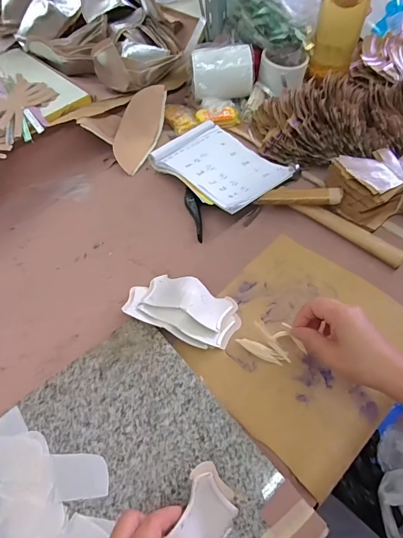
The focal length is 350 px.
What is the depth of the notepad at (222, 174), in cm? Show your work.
Endpoints: (150, 156), (294, 172)
Actual size ≈ 24.2 cm
Size in pixels = √((294 - 150)² + (172 - 156)²) = 145 px
Distance from the camera = focal length · actual size / size in pixels = 350 · 24.2 / 145 = 58.4 cm
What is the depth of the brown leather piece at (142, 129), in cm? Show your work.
Endpoints: (161, 84), (126, 173)
Actual size ≈ 17.6 cm
Size in pixels = √((161 - 126)² + (173 - 84)²) = 96 px
Distance from the camera = focal length · actual size / size in pixels = 350 · 17.6 / 96 = 64.2 cm
